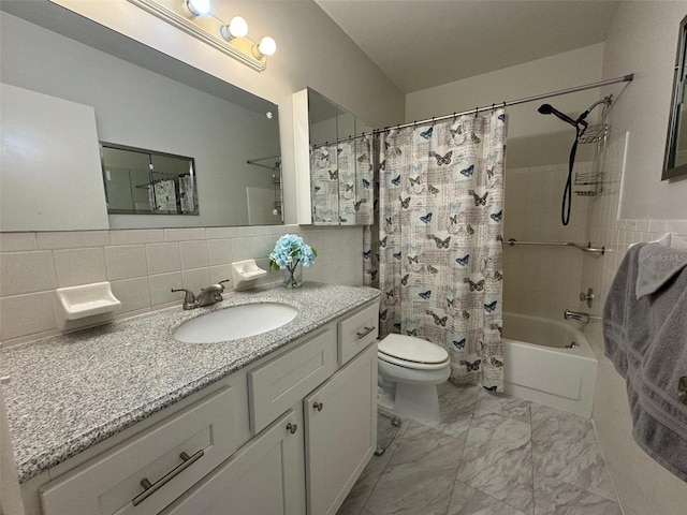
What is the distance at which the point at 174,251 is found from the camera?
101cm

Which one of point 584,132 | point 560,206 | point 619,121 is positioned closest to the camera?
point 619,121

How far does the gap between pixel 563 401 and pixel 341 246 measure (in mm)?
1663

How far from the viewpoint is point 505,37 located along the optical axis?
1915 mm

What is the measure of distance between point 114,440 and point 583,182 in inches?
107

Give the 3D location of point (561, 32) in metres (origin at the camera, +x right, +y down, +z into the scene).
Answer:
(1.46, -1.50, 1.88)

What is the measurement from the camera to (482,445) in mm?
1467

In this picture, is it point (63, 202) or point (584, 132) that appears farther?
point (584, 132)

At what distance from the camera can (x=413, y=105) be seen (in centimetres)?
273

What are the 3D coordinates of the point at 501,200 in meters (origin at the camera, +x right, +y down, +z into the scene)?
(0.94, -0.34, 1.67)

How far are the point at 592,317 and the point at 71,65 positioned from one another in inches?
103

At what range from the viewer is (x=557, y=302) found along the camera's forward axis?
7.73 feet

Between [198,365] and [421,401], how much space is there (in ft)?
4.80

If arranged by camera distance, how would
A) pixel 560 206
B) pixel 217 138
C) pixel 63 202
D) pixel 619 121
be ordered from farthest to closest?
pixel 560 206 > pixel 619 121 > pixel 217 138 > pixel 63 202

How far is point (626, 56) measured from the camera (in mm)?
1480

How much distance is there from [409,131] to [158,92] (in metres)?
1.47

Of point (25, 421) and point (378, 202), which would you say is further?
point (378, 202)

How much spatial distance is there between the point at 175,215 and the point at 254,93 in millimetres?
676

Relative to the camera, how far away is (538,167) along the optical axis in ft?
7.69

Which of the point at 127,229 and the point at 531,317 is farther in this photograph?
the point at 531,317

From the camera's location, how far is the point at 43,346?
0.72m

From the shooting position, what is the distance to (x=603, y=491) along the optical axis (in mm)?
1216

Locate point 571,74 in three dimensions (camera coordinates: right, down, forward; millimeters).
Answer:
(1712, -1374, 2113)
